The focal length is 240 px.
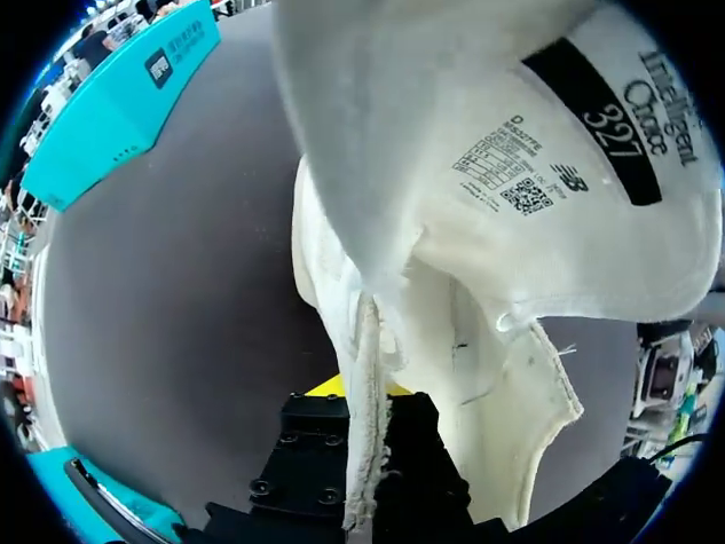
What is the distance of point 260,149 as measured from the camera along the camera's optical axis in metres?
0.18

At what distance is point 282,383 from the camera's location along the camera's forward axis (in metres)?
0.14

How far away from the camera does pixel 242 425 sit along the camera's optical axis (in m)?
0.13

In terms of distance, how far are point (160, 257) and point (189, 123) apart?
6.75 inches

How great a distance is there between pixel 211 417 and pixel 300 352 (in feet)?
0.31

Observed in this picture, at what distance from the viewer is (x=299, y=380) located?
14.5 centimetres

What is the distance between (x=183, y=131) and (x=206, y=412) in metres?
0.29

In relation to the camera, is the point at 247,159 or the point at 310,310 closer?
the point at 310,310

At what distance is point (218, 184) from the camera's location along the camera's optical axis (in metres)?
0.17

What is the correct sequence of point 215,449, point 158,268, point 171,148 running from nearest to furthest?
point 215,449 < point 158,268 < point 171,148

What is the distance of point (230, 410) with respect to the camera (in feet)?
0.44

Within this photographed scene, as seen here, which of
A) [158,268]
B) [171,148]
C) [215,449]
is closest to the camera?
[215,449]

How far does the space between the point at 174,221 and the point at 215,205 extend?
0.05m

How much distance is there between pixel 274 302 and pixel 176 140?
232mm

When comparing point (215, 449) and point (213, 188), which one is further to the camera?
point (213, 188)

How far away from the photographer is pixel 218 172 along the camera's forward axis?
0.577ft

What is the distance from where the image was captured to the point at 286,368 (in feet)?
0.48

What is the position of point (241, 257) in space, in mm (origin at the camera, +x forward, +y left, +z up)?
(161, 88, 11)

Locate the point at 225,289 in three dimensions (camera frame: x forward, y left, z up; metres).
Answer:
(0.154, 0.099, -0.012)

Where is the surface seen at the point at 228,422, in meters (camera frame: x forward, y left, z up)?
(0.132, 0.098, -0.109)

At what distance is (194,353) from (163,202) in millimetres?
146

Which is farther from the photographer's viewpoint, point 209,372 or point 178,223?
point 178,223

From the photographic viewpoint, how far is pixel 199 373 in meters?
0.14
